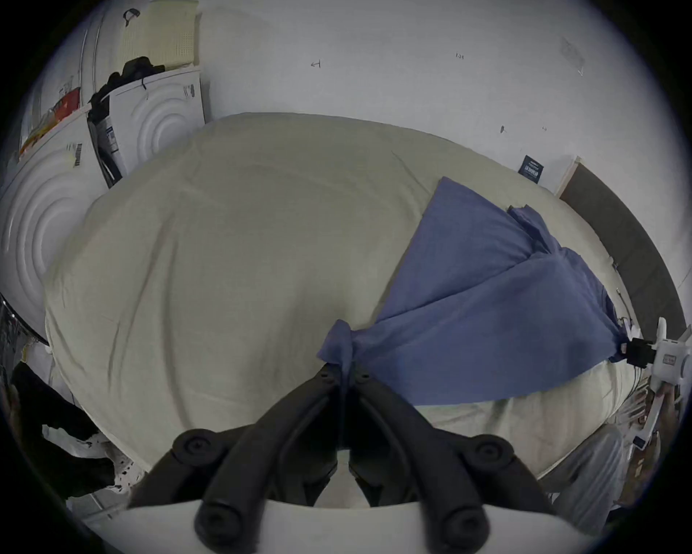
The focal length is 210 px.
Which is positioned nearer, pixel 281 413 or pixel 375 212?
pixel 281 413

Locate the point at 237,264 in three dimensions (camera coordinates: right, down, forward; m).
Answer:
(-0.109, -0.012, 0.189)

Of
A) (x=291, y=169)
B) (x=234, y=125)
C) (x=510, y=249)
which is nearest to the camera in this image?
(x=510, y=249)

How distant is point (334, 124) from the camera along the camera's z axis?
24.27 inches

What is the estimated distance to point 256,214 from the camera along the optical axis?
23.6 centimetres

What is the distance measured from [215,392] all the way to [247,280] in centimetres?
10.4

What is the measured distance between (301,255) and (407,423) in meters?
0.18

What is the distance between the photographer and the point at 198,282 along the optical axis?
0.17 meters

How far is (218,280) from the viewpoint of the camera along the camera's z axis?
0.18 m

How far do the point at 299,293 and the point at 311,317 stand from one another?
2.6 cm

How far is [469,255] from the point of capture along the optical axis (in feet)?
0.73

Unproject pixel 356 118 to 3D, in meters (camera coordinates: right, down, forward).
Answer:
(0.050, -0.784, 0.822)

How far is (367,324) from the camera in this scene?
170 mm

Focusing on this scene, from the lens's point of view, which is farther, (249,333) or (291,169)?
(291,169)

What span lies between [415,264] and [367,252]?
0.05 m

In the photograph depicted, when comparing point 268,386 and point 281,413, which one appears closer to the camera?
point 281,413

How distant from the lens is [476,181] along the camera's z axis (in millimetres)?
424

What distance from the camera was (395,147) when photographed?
477 millimetres

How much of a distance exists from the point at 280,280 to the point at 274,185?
0.18m

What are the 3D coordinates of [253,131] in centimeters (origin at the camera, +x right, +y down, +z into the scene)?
(-28.6, -45.3, 49.5)

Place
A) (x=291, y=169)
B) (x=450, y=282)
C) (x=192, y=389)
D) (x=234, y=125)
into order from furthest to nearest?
(x=234, y=125) → (x=291, y=169) → (x=450, y=282) → (x=192, y=389)

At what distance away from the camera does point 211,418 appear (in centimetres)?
10.6

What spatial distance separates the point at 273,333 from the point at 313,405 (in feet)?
0.31
